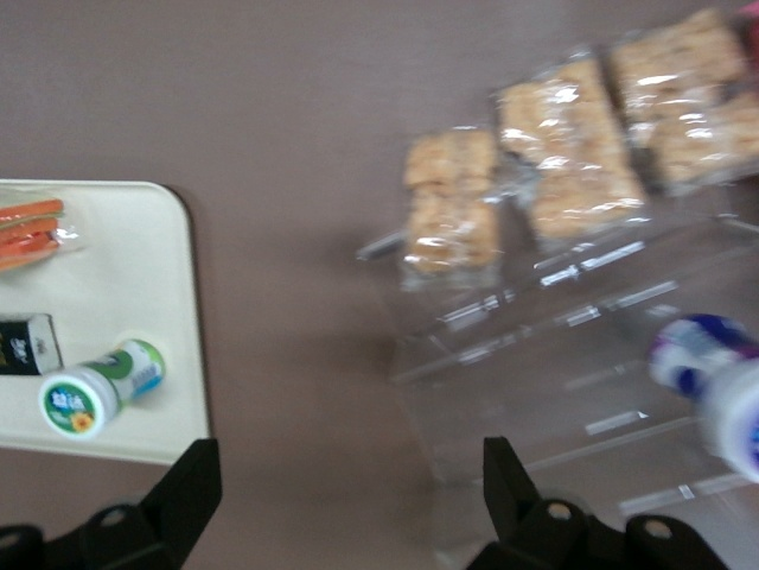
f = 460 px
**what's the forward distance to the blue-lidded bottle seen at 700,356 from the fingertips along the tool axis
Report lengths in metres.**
About 0.073 metres, forward only.

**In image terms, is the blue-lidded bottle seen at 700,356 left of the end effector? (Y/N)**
N

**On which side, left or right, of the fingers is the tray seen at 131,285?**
left

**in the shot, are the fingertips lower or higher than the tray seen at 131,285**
In the shot, the fingertips appear lower than the tray seen at 131,285.

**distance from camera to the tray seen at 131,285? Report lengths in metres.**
It's about 0.408 metres away.

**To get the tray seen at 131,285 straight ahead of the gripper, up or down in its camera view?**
Nudge it up.

